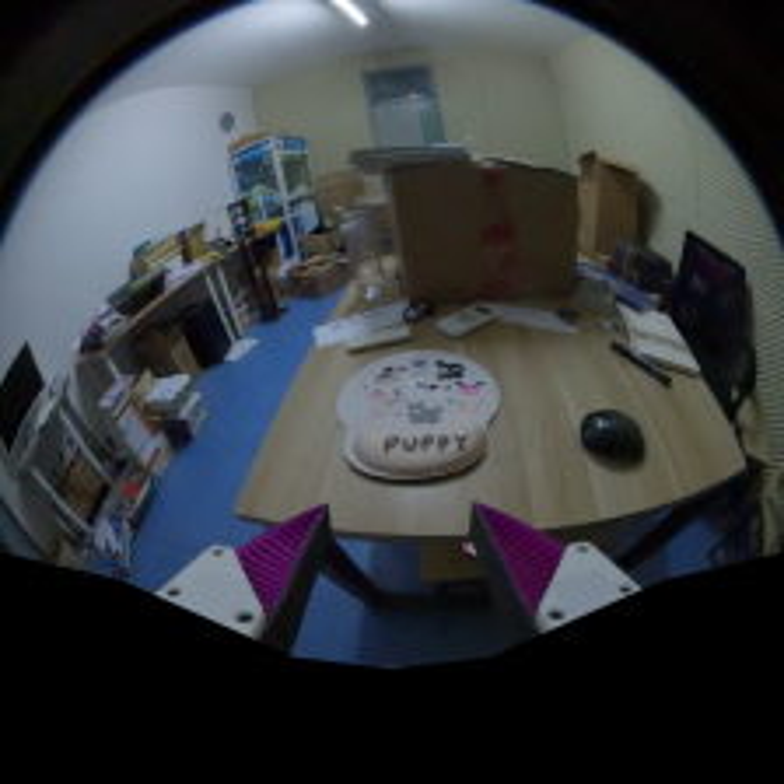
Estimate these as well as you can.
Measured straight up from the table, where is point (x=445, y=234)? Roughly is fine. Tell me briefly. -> It's 6 inches up.
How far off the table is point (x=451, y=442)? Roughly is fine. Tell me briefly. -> Its height is 1 inch.
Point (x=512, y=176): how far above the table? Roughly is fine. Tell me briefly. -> It's 11 inches up.
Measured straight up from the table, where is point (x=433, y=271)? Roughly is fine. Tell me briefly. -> Its height is 3 inches.
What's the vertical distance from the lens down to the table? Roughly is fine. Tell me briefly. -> It's 12 inches up.
